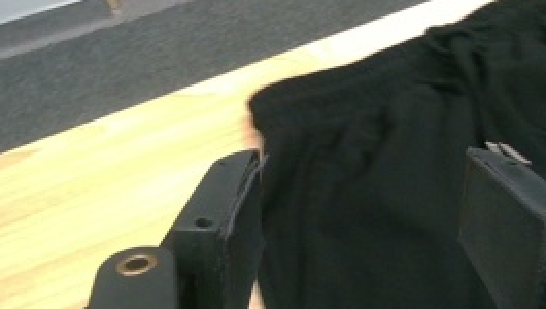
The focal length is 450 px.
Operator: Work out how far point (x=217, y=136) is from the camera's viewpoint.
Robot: Close to 323 mm.
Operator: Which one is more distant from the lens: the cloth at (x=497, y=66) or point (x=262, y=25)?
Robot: Point (x=262, y=25), I'd say.
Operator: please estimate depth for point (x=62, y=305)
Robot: It's roughly 274 mm from the lens.
